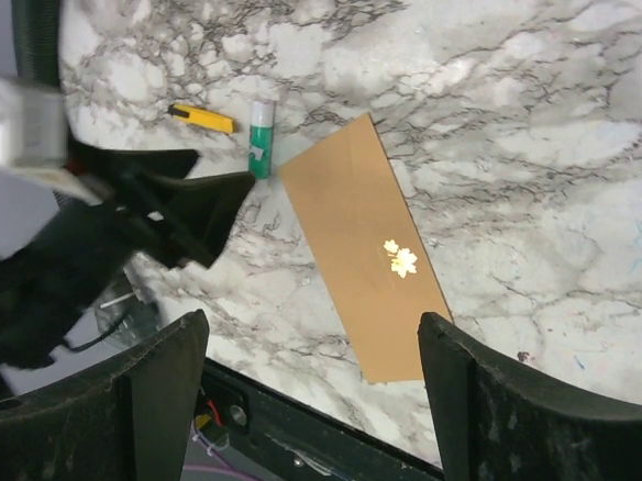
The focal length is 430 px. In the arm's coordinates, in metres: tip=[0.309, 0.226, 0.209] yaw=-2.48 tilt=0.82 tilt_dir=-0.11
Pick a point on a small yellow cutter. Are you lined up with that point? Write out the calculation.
Small yellow cutter: pixel (189, 114)
Where the gripper would land, going straight down: (495, 218)
Gap right in the picture ≈ -0.308 m
Gap up in the picture ≈ 0.074 m
Picture right, in the arm's axes = (cos(yaw), sin(yaw)) = (cos(-2.48), sin(-2.48)) = (-0.789, -0.614)
Picture up, in the arm's axes = (-sin(yaw), cos(yaw)) = (0.614, -0.789)
Move = gap right · picture right + gap up · picture up = -0.308 · (-0.789, -0.614) + 0.074 · (0.614, -0.789) = (0.288, 0.131) m
Goal = tip + move = (0.309, 0.226) + (0.288, 0.131) = (0.597, 0.357) m
Distance to move = √(0.288² + 0.131²) = 0.316 m
Lined up (within 0.02 m)? 0.316 ≥ 0.02, so no
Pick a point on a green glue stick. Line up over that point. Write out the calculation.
Green glue stick: pixel (263, 109)
Where the gripper would land, going straight down: (495, 218)
Gap right in the picture ≈ -0.201 m
Gap up in the picture ≈ 0.075 m
Picture right, in the arm's axes = (cos(yaw), sin(yaw)) = (cos(-2.48), sin(-2.48)) = (-0.789, -0.614)
Picture up, in the arm's axes = (-sin(yaw), cos(yaw)) = (0.614, -0.789)
Move = gap right · picture right + gap up · picture up = -0.201 · (-0.789, -0.614) + 0.075 · (0.614, -0.789) = (0.205, 0.064) m
Goal = tip + move = (0.309, 0.226) + (0.205, 0.064) = (0.514, 0.290) m
Distance to move = √(0.205² + 0.064²) = 0.215 m
Already lined up (within 0.02 m)? 0.215 ≥ 0.02, so no
